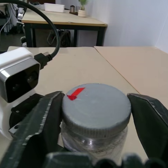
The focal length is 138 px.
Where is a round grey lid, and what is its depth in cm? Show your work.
Location: (96, 105)
Endpoints: (63, 110), (130, 110)
Size in pixels = 130 - 63 = 67 px
Real size ≈ 4.3 cm
Distance = focal length · real size / size in pixels = 138 · 4.3 / 67 = 8.9 cm
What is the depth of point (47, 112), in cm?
6.7
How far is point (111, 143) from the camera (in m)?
0.09
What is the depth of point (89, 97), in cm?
9.6
